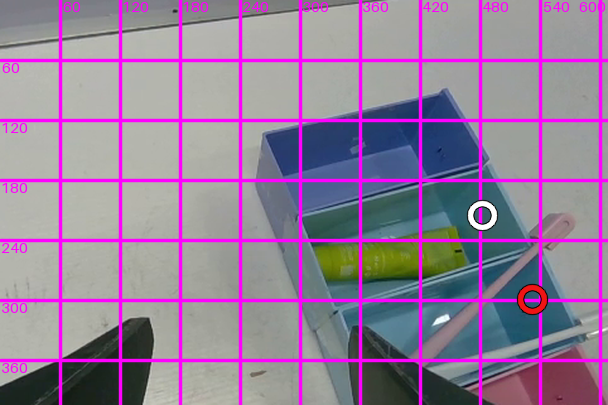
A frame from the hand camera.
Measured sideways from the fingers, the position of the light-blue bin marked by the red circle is 21.0 cm to the right.
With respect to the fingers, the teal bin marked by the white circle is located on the right.
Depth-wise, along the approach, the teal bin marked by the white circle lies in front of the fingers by 21.8 cm.
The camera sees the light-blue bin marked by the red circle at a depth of 38.2 cm.
